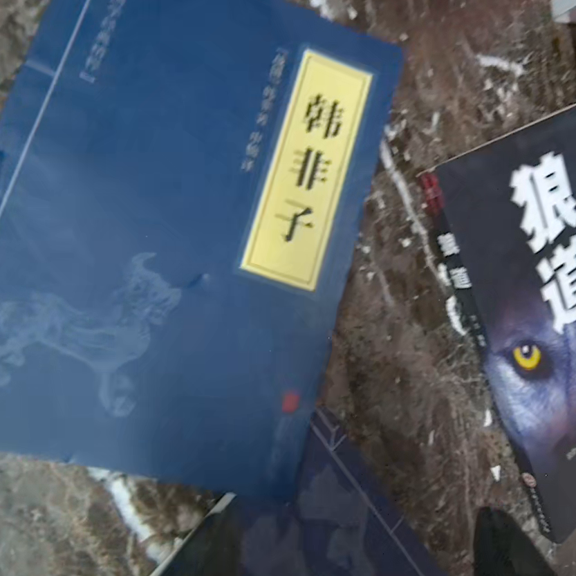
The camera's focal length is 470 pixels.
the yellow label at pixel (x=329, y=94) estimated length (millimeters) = 92
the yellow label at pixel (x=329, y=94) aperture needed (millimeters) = 31
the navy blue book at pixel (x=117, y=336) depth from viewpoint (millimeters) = 159
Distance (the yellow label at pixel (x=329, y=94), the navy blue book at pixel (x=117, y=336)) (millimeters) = 121
